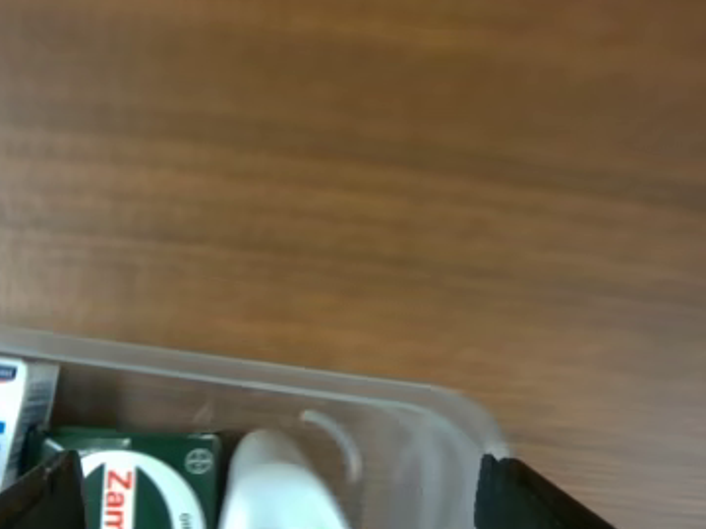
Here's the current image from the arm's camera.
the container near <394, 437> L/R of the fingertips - Right.
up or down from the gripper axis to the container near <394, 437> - Down.
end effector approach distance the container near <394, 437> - 11.8 cm.
